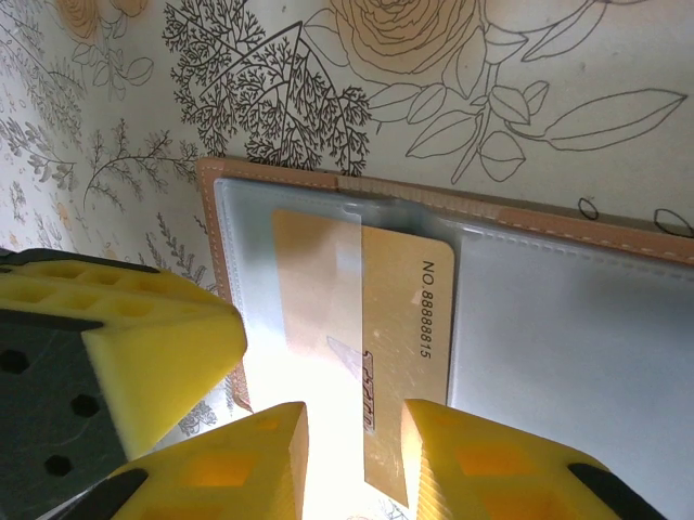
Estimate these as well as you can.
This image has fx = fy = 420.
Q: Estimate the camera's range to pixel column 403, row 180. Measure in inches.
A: Roughly 3.9in from the viewpoint.
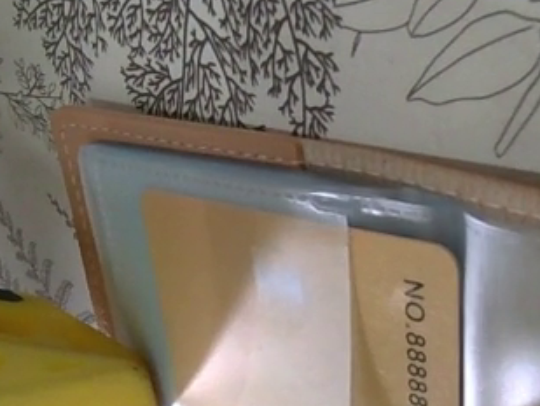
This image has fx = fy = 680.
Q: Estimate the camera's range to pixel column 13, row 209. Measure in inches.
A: Roughly 6.7in from the viewpoint.
